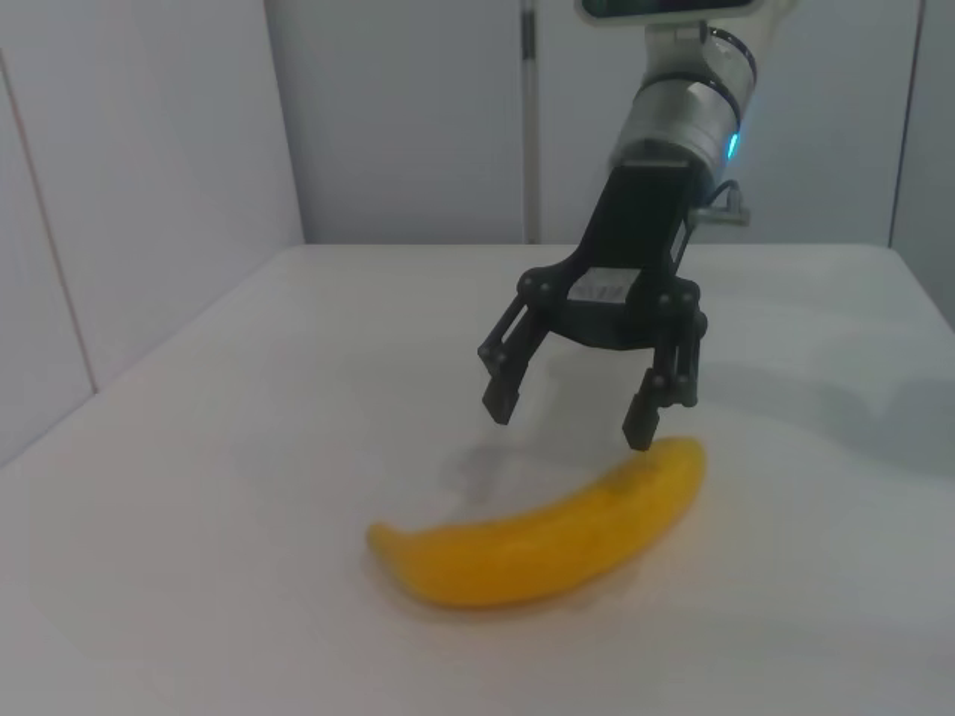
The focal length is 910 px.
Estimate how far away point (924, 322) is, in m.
0.642
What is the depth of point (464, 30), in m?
0.821
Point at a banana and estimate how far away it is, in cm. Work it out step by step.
Position in the image: (545, 539)
Edge pixels: (397, 580), (696, 492)
Apparent span = √((696 − 397)² + (580 − 492)²) = 312 px
Actual span ≈ 15.2 cm
Distance from the camera = focal length × actual span / apparent span = 910 × 15.2 / 312 = 44.3 cm
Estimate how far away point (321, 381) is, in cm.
64.3
